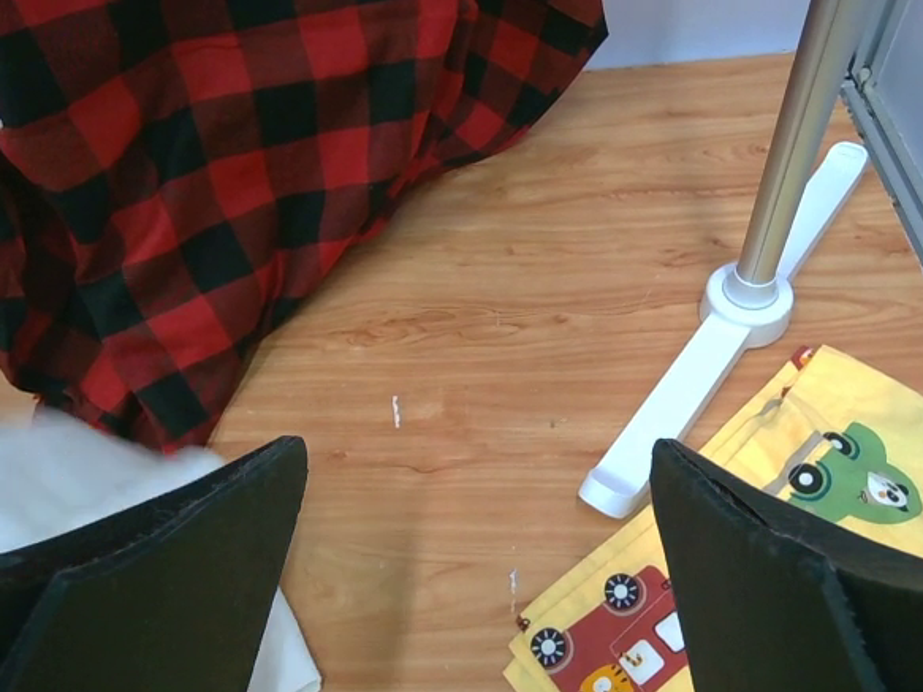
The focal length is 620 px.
Q: The yellow cloth at 846,445, left of the hand or right of it?
A: right
Q: Along the line the hand is pointing, how far ahead of the fingertips does the yellow cloth at 846,445 lie? Measure in inches.
A: 4.6
Q: Approach-axis distance from fingertips to the red cloth at 201,148, please. Measure in inches.
A: 11.0
Q: How much do the fingers need to go left or right to get in line with the red cloth at 201,148? Measure in inches. Positive means right.
A: -7.3
